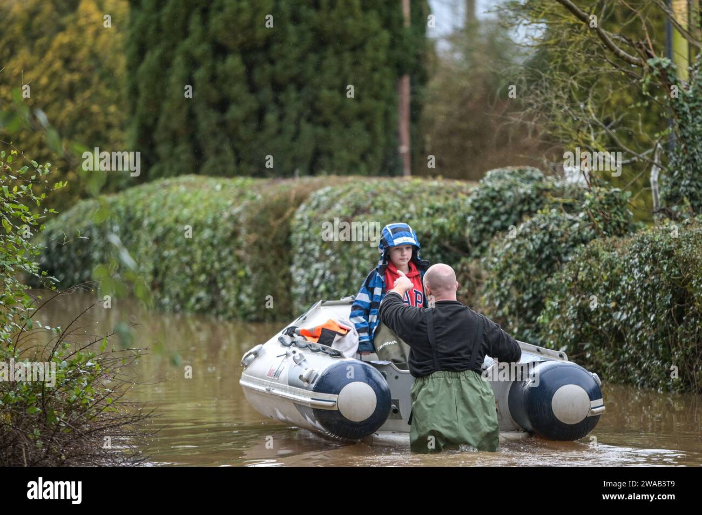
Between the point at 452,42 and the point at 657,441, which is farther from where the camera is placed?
the point at 452,42

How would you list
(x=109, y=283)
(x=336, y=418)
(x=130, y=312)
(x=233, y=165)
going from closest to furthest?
1. (x=109, y=283)
2. (x=336, y=418)
3. (x=130, y=312)
4. (x=233, y=165)

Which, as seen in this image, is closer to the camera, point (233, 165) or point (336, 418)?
point (336, 418)

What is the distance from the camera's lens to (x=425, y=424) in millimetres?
6535

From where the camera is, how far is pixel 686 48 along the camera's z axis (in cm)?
1388

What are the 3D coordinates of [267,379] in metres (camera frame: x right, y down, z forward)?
(-0.72, 1.05, 8.13)

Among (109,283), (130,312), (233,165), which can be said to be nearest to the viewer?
(109,283)

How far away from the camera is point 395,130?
2792 centimetres

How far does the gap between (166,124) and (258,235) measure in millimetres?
10724

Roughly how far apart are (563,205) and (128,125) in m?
19.3

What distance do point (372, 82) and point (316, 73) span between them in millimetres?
1630

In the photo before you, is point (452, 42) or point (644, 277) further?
point (452, 42)

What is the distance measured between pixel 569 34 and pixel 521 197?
2372mm

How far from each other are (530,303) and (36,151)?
1093 inches

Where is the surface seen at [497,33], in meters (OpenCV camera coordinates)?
(4.43, -6.76, 28.42)

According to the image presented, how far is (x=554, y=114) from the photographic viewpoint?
12.8 meters

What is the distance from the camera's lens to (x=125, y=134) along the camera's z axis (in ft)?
111

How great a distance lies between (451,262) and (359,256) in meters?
1.74

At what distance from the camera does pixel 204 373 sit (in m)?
12.3

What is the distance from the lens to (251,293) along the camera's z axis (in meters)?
18.2

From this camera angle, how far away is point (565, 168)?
1270cm

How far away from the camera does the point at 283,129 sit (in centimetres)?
2642

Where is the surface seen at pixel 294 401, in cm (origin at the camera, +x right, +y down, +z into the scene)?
(-45, 115, 753)
